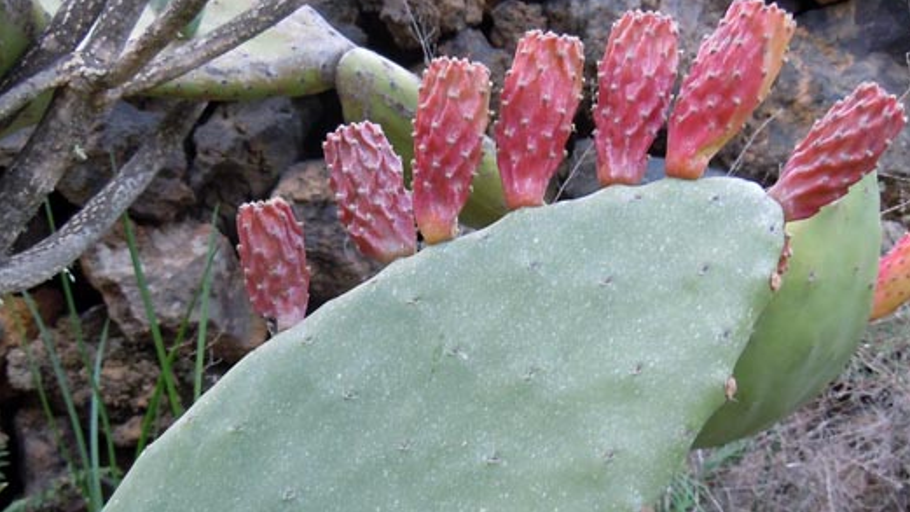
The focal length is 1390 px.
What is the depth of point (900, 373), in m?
0.965
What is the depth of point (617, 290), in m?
0.498
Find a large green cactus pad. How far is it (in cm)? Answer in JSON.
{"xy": [227, 72], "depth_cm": 73.2}
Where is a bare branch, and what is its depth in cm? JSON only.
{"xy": [96, 208], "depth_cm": 72.1}
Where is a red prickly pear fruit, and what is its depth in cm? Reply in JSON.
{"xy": [448, 144], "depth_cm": 51.0}
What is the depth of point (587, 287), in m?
0.500
